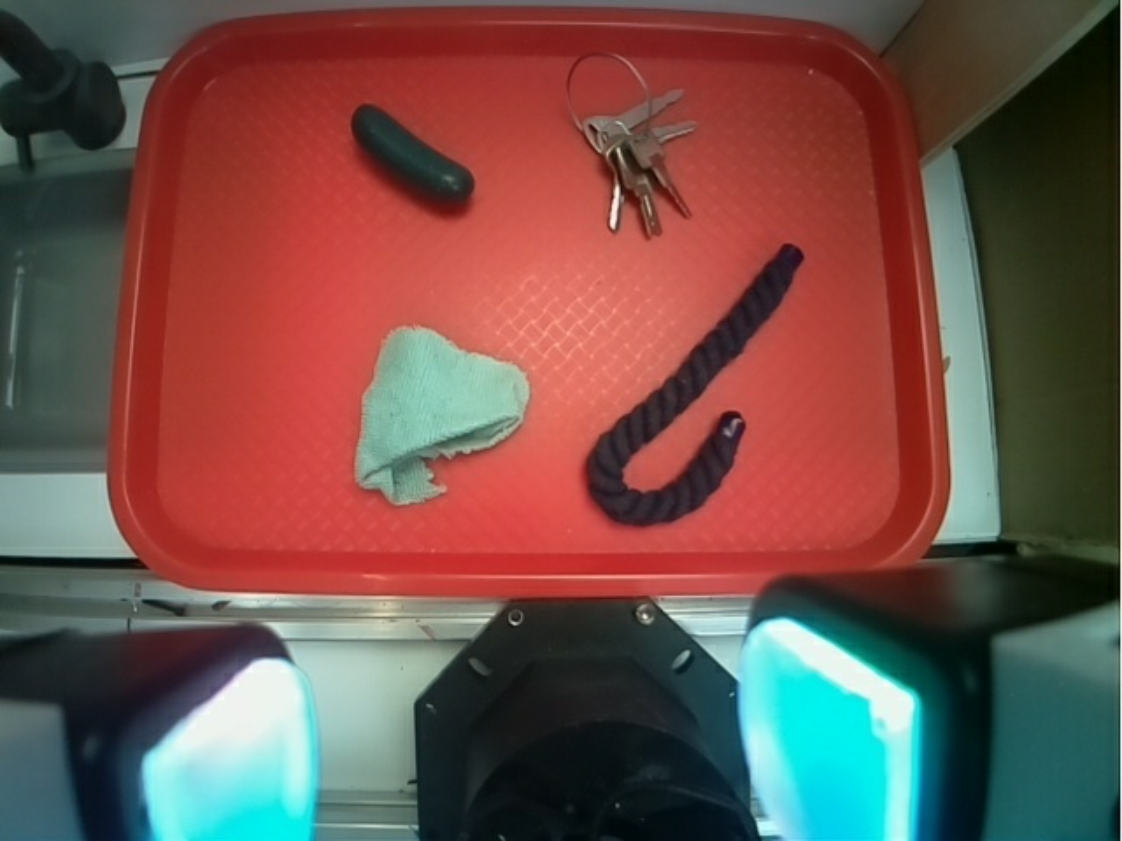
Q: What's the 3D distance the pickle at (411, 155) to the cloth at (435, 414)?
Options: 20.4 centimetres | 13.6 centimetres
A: 13.6 centimetres
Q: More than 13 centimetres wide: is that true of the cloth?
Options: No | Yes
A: No
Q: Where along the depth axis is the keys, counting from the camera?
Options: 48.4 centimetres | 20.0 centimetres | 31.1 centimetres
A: 31.1 centimetres
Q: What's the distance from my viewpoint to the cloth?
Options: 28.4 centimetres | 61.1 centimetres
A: 28.4 centimetres
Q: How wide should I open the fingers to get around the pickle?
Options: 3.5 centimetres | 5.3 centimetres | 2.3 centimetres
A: 2.3 centimetres
